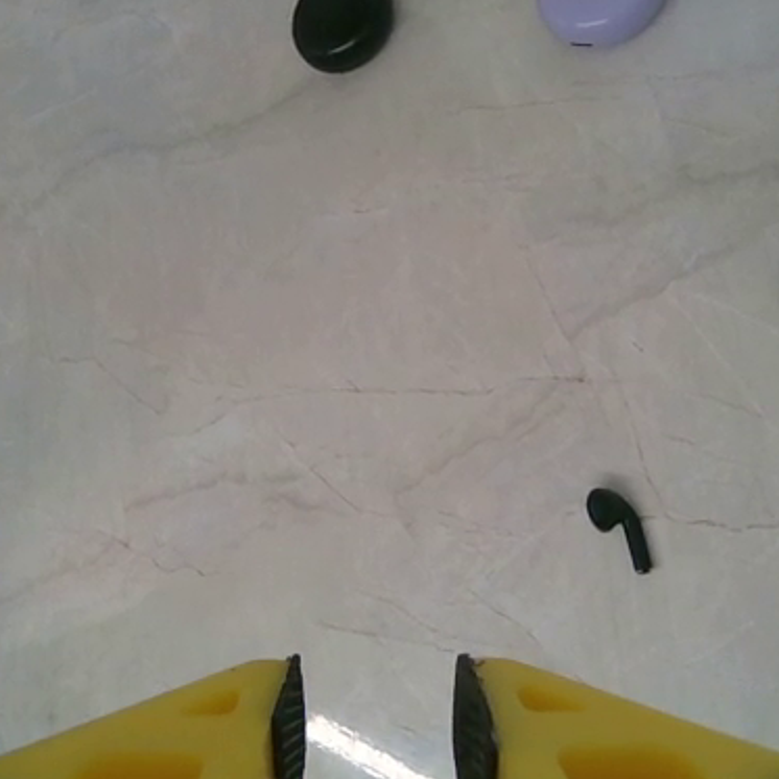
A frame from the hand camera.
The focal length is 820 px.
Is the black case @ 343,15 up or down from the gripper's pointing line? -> In the gripper's frame, the vertical direction toward the black case @ 343,15 is up.
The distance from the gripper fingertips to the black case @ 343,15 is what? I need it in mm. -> The straight-line distance between the gripper tips and the black case @ 343,15 is 340 mm.
